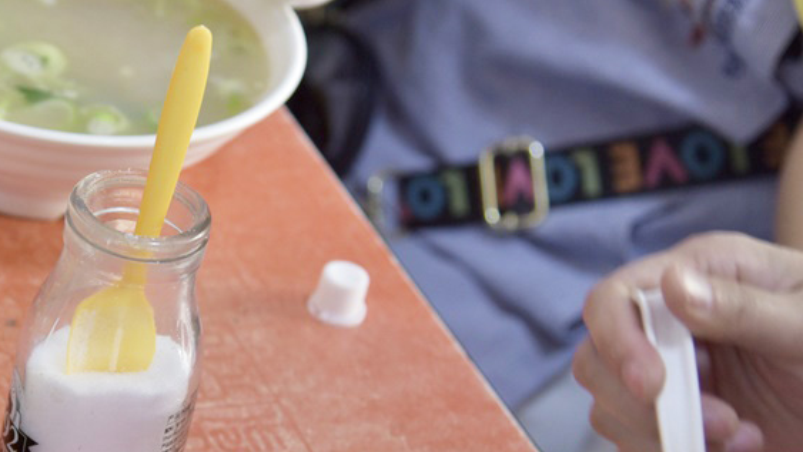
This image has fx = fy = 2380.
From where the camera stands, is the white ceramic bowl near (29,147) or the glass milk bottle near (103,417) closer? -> Closer: the glass milk bottle
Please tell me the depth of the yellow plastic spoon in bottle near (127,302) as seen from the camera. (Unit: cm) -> The yellow plastic spoon in bottle near (127,302) sits about 70.8 centimetres away.
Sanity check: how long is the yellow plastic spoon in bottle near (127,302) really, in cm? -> Approximately 10.6 centimetres.
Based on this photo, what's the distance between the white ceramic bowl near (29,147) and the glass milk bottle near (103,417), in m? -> Estimated: 0.152 metres.
